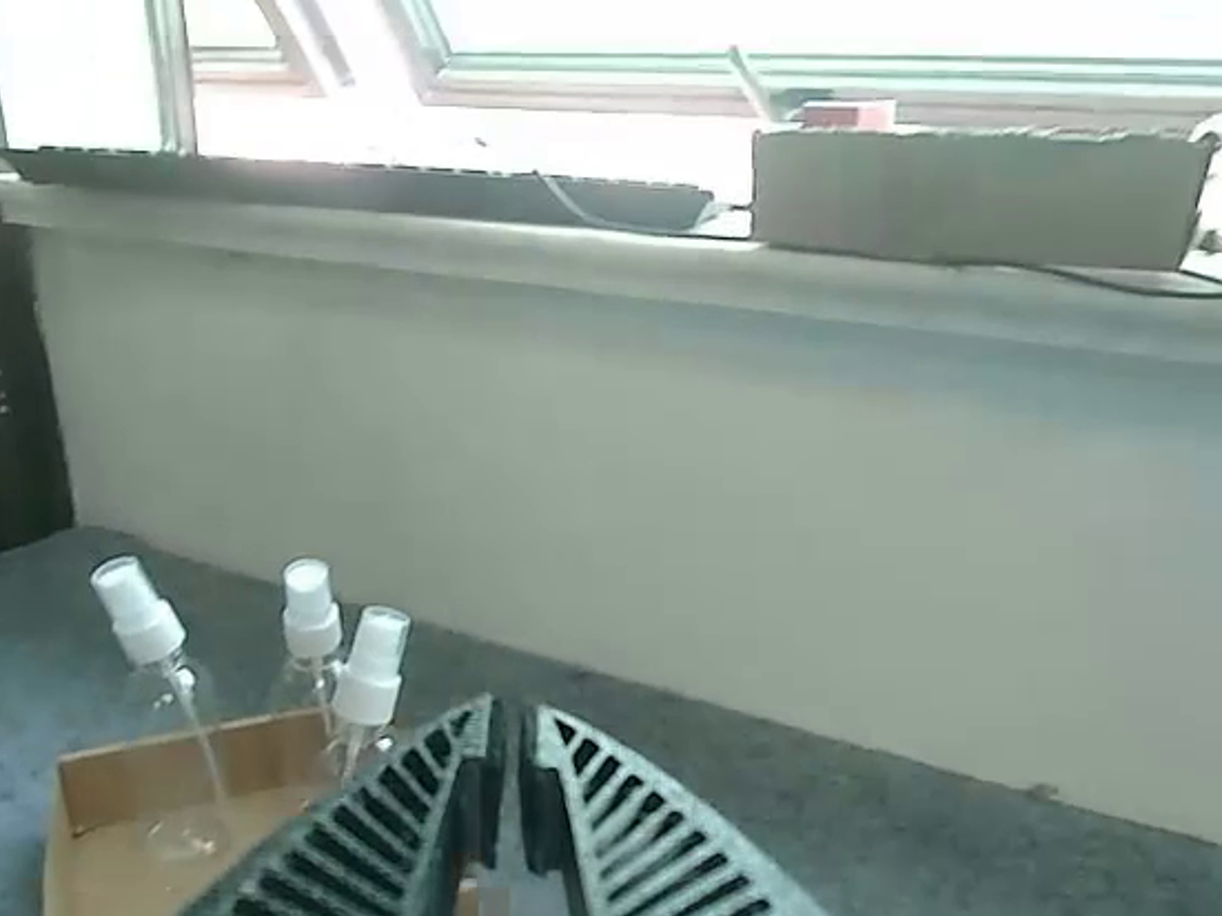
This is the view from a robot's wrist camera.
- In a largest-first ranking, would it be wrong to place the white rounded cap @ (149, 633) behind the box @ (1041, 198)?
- No.
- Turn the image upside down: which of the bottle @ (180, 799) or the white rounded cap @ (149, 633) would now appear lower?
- The white rounded cap.
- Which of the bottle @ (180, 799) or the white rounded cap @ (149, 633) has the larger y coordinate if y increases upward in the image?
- The white rounded cap.
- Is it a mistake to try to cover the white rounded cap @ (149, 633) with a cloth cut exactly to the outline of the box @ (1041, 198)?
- No.
